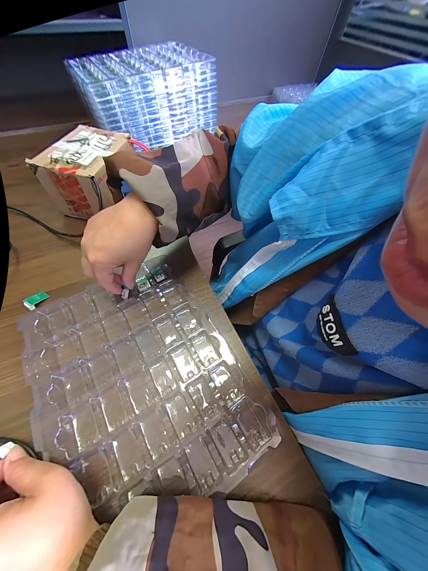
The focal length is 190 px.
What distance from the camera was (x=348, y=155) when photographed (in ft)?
0.47

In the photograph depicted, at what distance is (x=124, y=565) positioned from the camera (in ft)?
0.38

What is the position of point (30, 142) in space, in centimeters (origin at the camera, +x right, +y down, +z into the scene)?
(-43.7, -34.1, 46.3)

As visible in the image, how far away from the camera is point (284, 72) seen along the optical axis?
798 millimetres

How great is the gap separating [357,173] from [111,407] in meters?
0.32

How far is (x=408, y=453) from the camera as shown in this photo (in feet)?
0.38

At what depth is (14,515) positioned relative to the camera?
12.8 centimetres

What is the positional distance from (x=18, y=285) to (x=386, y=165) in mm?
441

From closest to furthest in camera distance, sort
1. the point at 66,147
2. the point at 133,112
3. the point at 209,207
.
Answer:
the point at 209,207 → the point at 66,147 → the point at 133,112

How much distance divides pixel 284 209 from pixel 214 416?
0.22 meters

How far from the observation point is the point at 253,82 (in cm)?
73.9

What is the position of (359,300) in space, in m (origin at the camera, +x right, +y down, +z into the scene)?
(0.115, 0.012, 0.153)

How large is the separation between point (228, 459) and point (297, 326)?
0.15 meters

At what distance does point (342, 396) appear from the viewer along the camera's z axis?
0.549ft

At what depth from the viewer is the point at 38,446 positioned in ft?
0.64

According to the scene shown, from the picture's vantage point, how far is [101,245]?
0.674 feet

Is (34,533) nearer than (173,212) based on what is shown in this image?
Yes

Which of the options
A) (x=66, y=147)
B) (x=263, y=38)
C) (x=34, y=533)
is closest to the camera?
(x=34, y=533)

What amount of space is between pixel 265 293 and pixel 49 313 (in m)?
0.29

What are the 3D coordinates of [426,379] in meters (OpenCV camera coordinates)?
(0.132, 0.058, 0.121)

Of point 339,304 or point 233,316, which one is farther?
point 233,316

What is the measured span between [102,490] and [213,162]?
375mm

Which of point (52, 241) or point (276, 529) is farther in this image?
point (52, 241)
